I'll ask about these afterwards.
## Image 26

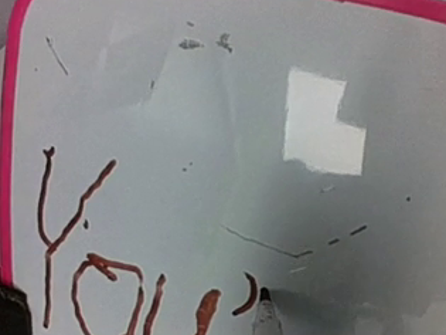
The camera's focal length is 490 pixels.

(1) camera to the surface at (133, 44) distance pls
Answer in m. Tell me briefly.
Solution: 0.143 m, roughly.
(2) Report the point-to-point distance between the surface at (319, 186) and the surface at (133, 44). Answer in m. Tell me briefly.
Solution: Best guess: 0.069 m.
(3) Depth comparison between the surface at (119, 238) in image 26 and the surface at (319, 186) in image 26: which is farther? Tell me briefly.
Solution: The surface at (119, 238) in image 26 is deeper.
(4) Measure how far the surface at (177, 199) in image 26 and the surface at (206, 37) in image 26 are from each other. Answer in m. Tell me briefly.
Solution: Roughly 0.049 m in a straight line.
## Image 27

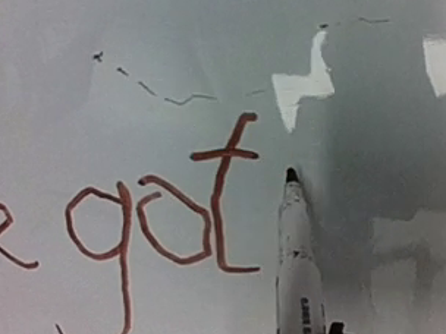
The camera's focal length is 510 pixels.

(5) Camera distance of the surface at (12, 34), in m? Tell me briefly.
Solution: Maybe 0.169 m.
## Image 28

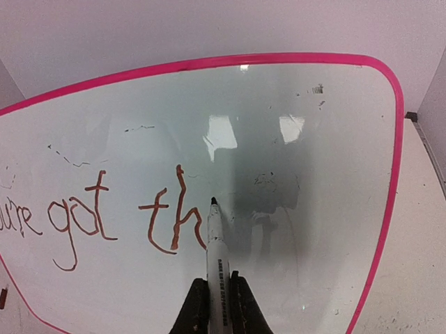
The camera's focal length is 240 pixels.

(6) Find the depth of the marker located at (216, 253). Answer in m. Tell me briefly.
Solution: It's 0.101 m away.
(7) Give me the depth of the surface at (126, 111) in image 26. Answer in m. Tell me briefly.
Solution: Roughly 0.148 m.
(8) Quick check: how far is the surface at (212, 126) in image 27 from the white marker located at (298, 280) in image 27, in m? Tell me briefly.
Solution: 0.065 m or so.
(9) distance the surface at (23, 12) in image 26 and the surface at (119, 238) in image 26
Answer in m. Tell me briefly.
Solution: About 0.085 m apart.
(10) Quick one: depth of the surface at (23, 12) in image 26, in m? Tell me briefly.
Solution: 0.155 m.
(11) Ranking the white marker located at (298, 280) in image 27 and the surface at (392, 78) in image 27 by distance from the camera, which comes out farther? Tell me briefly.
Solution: The more distant is the surface at (392, 78) in image 27.
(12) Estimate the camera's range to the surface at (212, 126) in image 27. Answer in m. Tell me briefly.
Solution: 0.157 m.
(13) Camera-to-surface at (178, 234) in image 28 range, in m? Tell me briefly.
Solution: Estimated at 0.153 m.
